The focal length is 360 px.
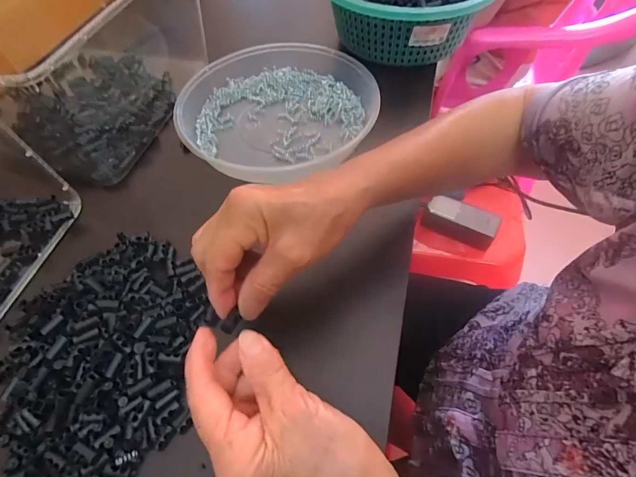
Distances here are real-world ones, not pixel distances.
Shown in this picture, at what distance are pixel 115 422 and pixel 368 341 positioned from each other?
24.3 cm

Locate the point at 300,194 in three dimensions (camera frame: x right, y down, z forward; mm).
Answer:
(-11, -27, 228)

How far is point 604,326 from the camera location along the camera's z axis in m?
0.215

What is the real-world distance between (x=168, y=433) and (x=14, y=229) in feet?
0.874

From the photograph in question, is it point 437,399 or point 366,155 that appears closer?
point 366,155

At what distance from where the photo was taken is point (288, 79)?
497 mm

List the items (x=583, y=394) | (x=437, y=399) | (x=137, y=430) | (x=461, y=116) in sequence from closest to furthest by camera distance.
(x=583, y=394), (x=137, y=430), (x=461, y=116), (x=437, y=399)

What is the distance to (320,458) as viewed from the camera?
17.9cm

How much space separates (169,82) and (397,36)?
0.318 metres

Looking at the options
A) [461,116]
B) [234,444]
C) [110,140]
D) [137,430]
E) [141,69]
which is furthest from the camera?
[141,69]

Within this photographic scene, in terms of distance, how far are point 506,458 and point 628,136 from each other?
215 mm

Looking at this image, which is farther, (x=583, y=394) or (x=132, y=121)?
(x=132, y=121)

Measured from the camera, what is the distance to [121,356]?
0.898ft

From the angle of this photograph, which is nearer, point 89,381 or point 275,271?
point 275,271

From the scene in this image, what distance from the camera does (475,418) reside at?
305mm

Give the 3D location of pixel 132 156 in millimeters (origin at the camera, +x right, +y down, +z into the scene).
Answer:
(-214, -95, 421)

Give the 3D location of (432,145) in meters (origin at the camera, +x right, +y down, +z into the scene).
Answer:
(0.087, -0.071, 0.277)

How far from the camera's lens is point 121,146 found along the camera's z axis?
17.09 inches

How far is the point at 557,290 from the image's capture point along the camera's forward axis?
0.877 feet

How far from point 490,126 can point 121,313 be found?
0.345 metres

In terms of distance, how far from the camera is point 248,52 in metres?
0.489

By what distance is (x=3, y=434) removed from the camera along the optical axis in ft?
0.854

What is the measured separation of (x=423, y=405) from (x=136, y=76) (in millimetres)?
565
